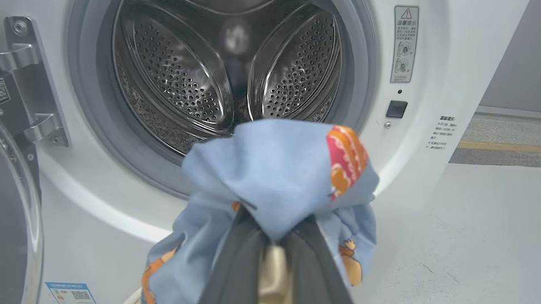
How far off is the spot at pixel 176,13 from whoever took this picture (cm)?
54.2 cm
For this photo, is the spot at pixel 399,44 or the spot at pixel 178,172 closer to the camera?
the spot at pixel 399,44
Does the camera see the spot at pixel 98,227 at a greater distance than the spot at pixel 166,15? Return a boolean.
false
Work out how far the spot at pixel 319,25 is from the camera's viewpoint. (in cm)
57.5 cm
